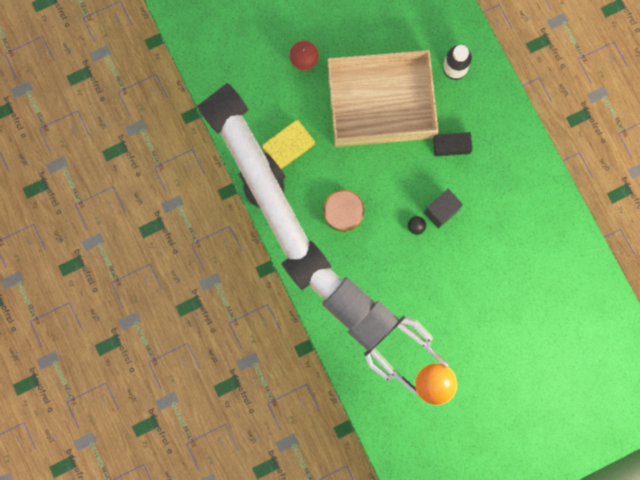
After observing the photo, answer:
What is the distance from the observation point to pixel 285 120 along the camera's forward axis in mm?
2513

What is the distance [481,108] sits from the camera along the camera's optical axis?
2.520 m

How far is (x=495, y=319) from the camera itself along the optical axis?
2446mm

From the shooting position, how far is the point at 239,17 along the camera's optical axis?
100.39 inches

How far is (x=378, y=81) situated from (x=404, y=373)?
62.7cm

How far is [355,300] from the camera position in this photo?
2188 mm

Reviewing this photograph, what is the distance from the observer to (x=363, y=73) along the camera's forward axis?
8.294 ft

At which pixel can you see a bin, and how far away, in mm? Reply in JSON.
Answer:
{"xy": [382, 98], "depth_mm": 2519}

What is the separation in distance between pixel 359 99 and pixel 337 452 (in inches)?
39.40

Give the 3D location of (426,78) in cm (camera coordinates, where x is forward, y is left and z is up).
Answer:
(252.7, -22.9, 34.8)

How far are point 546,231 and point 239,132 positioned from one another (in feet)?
2.383

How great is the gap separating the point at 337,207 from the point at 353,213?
36mm

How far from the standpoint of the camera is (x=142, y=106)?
125.60 inches

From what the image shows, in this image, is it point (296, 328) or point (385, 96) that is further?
point (296, 328)

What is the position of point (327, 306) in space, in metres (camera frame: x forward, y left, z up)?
(2.200, -0.014, -0.125)

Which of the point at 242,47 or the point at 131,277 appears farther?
the point at 131,277

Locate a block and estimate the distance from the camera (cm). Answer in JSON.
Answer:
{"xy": [443, 208], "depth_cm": 241.4}

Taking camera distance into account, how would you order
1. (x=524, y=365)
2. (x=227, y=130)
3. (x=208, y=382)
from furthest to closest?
(x=208, y=382), (x=524, y=365), (x=227, y=130)

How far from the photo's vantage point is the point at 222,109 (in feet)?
7.023
